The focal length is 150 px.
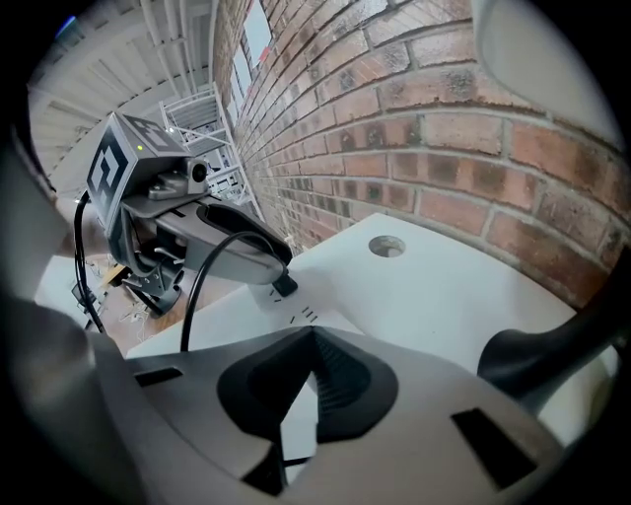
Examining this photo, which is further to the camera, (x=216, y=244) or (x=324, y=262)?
(x=324, y=262)

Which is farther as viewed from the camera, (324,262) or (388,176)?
(388,176)

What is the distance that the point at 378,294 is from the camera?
0.516 ft

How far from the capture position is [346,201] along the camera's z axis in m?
0.389

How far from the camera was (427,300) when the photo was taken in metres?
0.132

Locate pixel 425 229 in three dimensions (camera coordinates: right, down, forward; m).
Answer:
(0.197, -0.038, 0.226)

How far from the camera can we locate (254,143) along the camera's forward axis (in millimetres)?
787

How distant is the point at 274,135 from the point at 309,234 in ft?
1.582

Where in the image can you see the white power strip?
(302,319)

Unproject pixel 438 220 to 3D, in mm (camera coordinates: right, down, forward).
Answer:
(208, -51, 205)

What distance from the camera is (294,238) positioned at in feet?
3.306

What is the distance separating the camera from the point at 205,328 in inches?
6.28

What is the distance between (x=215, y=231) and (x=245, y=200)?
69.11 inches

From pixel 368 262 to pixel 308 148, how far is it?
403 mm

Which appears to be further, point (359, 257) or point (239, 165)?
point (239, 165)

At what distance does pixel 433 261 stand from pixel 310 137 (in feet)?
1.423

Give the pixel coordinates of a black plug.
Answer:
[285, 287]

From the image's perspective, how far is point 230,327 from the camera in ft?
0.510

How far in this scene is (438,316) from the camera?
0.378 ft
